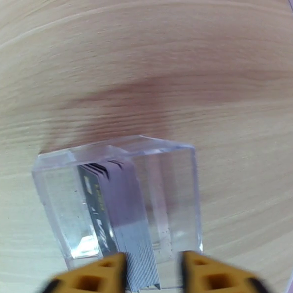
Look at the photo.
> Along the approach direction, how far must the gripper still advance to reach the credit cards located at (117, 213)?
2.4 cm
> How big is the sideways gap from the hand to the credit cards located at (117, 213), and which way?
2.1 cm to the left
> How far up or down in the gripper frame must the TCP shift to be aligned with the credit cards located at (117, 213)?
0.8 cm up
